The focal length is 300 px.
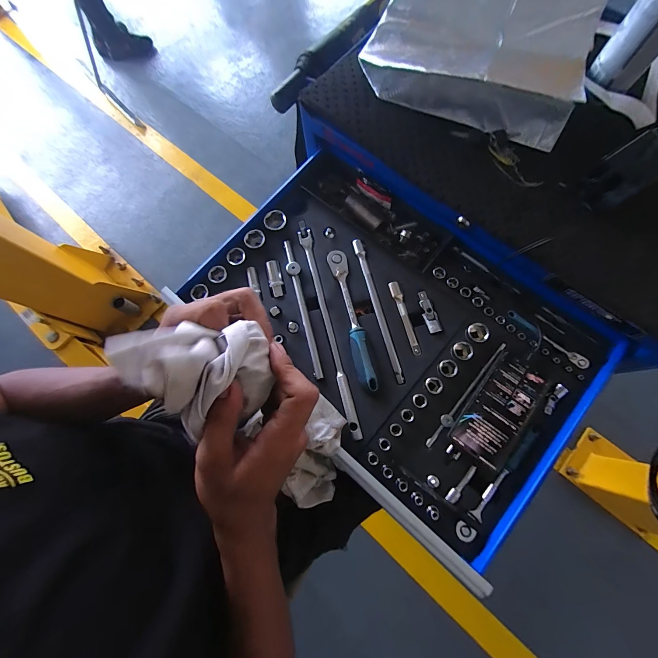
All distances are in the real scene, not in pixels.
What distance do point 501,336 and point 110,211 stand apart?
6.593ft

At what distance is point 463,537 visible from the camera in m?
0.388

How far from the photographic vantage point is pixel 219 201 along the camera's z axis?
161.0 cm

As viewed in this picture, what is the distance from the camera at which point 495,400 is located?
1.426ft

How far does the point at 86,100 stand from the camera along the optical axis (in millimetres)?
1807

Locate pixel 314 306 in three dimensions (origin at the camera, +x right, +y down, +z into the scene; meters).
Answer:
(-0.023, -0.038, 0.498)

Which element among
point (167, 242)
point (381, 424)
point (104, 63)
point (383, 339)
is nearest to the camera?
point (381, 424)

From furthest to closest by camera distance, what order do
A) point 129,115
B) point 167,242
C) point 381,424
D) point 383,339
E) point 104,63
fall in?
point 104,63
point 129,115
point 167,242
point 383,339
point 381,424

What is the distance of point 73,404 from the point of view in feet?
1.006

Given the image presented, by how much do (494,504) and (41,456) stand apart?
498 mm

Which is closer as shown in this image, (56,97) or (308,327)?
(308,327)

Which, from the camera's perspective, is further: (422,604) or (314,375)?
(422,604)

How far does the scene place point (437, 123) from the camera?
484 mm

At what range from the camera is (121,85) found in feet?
6.083

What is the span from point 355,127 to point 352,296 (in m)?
0.267

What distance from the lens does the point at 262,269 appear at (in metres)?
0.520

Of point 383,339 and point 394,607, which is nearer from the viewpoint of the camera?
point 383,339

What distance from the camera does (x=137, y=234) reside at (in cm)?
159.3

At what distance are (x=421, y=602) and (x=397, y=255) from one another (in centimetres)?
201.1

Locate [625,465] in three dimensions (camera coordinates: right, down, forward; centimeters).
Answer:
(104.7, 48.3, 106.5)

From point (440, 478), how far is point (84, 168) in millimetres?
2319

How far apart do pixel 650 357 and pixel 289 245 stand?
55.9 centimetres

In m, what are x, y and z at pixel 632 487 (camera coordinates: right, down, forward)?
(1.004, 0.522, 0.996)
